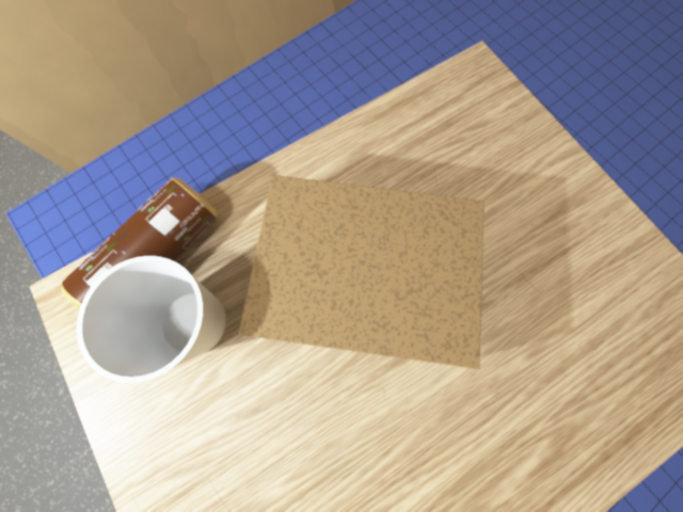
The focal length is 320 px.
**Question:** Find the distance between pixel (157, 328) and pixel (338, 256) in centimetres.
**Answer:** 18

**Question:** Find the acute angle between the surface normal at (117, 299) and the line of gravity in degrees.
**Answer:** 81

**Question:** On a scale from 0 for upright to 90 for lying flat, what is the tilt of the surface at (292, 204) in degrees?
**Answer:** 90

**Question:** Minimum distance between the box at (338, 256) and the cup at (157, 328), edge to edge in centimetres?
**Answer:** 2

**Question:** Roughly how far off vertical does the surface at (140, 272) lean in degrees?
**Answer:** 9

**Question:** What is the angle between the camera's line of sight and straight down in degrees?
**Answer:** 15

